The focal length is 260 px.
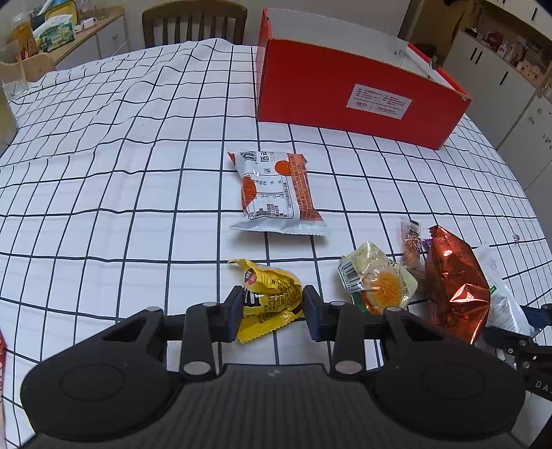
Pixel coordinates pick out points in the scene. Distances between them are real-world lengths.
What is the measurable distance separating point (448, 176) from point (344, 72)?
203mm

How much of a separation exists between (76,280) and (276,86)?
0.867ft

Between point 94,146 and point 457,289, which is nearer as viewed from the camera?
point 457,289

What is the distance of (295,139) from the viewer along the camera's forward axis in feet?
0.91

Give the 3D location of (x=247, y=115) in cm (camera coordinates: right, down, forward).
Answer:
(-3.1, -13.9, 29.0)

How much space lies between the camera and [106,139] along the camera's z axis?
0.24m

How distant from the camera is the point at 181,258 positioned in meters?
0.19

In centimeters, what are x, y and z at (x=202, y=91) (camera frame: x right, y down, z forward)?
(-9.7, -19.2, 31.1)

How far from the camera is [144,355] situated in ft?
0.20

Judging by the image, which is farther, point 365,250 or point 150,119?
point 150,119

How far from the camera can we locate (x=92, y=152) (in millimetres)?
229

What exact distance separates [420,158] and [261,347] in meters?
0.31

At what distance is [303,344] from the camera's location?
0.542 ft

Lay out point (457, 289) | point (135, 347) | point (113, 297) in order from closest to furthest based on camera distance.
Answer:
point (135, 347)
point (457, 289)
point (113, 297)

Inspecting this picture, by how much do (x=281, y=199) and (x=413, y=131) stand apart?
0.24m

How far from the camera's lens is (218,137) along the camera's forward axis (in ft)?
0.86

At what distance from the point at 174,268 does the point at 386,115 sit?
0.941 ft

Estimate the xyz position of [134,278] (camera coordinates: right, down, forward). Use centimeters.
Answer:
(-10.3, 3.6, 17.1)

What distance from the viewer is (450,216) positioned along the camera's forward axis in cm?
25.3

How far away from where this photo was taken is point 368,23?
33.70 inches

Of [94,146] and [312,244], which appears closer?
[312,244]

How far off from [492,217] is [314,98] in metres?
0.30

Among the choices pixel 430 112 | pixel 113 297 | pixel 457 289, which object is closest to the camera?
pixel 457 289
